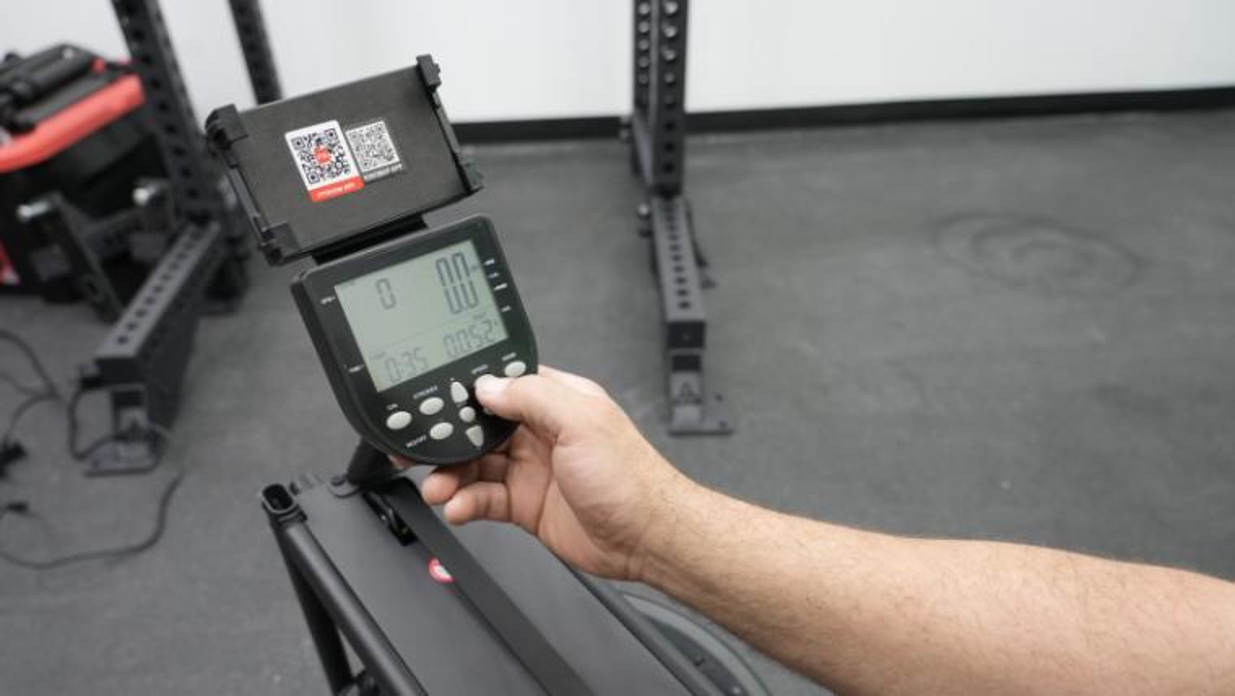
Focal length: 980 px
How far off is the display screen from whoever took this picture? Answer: about 56.3 cm
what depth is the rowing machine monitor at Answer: about 54.3 cm
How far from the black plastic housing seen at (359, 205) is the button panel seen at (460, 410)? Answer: about 13.1 cm
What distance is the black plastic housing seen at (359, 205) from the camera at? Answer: about 55.3 cm
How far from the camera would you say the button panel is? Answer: about 57.7 cm
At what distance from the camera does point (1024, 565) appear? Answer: about 55.8 cm
